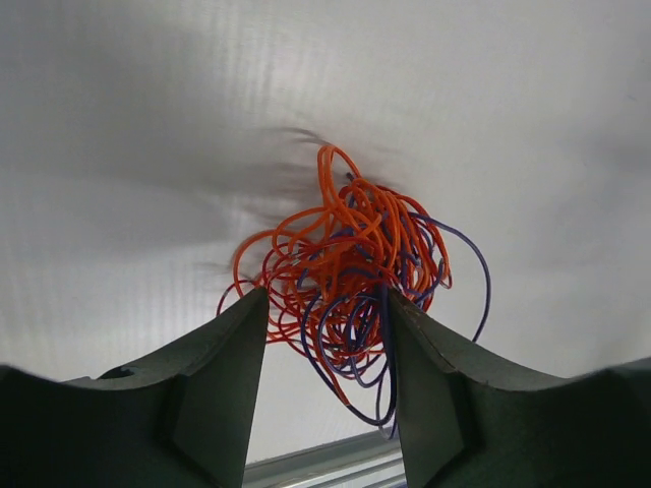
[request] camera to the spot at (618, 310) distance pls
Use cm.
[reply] 39.5 cm
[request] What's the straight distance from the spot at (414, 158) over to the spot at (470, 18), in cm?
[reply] 6.1 cm
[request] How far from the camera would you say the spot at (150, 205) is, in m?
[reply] 0.151 m
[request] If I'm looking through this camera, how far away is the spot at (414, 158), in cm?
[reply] 18.7 cm
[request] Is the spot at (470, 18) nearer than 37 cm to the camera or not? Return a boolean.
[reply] true
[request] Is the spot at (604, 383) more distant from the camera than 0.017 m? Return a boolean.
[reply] true
